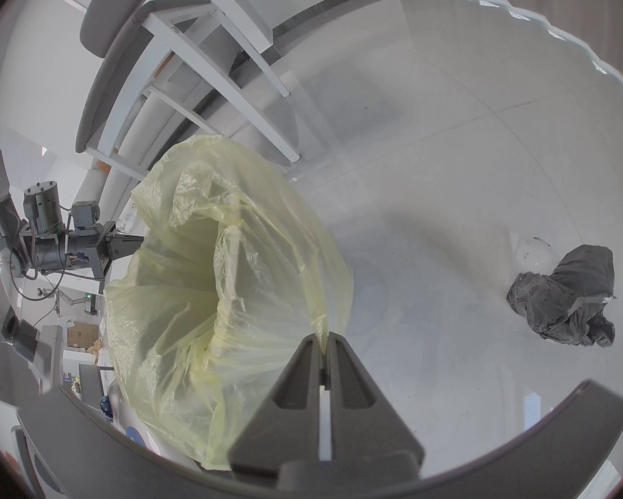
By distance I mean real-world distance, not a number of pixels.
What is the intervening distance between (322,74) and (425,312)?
76.3cm

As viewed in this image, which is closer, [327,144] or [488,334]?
[488,334]

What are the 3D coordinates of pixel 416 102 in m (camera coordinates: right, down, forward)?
(0.227, -0.316, 0.311)

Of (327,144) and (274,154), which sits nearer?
(327,144)

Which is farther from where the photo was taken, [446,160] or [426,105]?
[426,105]

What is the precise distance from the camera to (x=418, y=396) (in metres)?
0.209

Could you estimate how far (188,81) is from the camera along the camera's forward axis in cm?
74.0

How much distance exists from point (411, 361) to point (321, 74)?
834mm

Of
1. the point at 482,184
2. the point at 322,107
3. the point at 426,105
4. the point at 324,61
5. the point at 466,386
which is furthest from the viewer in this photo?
the point at 324,61

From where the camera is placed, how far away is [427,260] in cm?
25.1

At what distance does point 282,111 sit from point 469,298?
71.5cm

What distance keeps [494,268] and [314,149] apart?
42.9cm

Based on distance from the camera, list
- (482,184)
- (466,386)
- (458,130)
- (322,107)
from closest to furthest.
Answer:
(466,386)
(482,184)
(458,130)
(322,107)

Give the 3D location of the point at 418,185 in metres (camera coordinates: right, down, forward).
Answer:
(0.178, -0.104, 0.280)

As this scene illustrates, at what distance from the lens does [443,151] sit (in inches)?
10.46

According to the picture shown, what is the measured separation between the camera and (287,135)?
0.497m

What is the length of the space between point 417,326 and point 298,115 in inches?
23.85

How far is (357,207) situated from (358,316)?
18.4 cm

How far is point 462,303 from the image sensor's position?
0.699 feet

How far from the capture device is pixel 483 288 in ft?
0.660

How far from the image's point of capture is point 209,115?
1.048 metres

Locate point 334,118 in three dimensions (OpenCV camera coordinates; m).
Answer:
(0.057, -0.332, 0.420)

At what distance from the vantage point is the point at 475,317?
19.9 centimetres
